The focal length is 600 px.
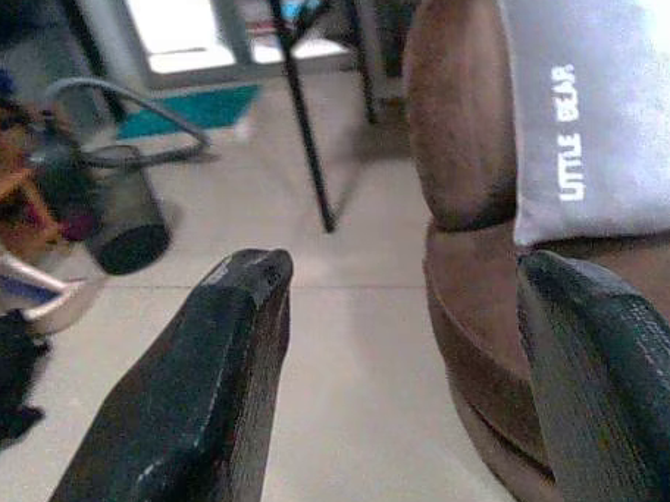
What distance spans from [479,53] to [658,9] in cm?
19.6

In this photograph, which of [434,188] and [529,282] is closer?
[529,282]

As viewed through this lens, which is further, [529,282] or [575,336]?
[529,282]

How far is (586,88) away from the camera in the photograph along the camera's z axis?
0.620 metres

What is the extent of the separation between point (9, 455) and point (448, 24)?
3.420 feet

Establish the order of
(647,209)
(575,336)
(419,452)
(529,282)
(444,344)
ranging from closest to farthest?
(575,336) → (529,282) → (647,209) → (444,344) → (419,452)

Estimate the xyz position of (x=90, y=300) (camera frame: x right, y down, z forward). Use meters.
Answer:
(-0.557, 0.112, 1.400)

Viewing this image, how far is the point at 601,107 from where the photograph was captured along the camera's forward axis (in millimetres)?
615

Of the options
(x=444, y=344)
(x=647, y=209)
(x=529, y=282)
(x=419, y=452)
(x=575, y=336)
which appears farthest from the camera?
(x=419, y=452)

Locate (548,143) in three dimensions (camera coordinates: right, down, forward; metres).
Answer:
(0.232, -0.117, 0.635)

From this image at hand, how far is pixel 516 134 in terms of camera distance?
677 mm

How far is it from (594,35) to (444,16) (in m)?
0.188

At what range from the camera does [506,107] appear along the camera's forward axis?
2.247 feet

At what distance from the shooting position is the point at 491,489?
2.895 ft

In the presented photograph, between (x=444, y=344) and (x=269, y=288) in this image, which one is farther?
(x=444, y=344)

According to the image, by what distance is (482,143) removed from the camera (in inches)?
27.46

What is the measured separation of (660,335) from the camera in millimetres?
69

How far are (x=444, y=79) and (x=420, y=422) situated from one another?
0.562 metres

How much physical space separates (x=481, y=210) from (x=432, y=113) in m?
0.136

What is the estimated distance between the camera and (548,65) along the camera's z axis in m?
0.637

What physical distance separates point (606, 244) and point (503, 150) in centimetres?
15.8

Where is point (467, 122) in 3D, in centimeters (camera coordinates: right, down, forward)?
(15.8, -15.1, 69.6)

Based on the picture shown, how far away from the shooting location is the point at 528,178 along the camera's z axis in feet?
2.124
